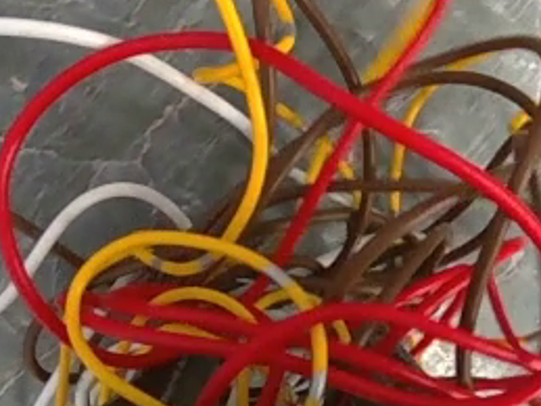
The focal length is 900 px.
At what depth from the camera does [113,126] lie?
131mm

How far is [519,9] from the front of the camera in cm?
13.7

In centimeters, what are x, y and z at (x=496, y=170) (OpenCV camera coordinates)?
(3.6, -0.5, 14.4)

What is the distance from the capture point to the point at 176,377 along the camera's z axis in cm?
11.2

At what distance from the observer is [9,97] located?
125 millimetres

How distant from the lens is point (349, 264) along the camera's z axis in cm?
13.1

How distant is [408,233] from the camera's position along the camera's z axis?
137 millimetres

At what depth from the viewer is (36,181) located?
13.3 cm

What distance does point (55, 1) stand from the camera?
0.393 ft

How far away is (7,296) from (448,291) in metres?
0.070

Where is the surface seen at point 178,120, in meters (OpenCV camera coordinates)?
(-0.013, -0.012, 0.133)

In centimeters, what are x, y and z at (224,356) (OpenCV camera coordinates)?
(-0.6, 2.0, 11.7)

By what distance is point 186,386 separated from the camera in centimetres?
10.9
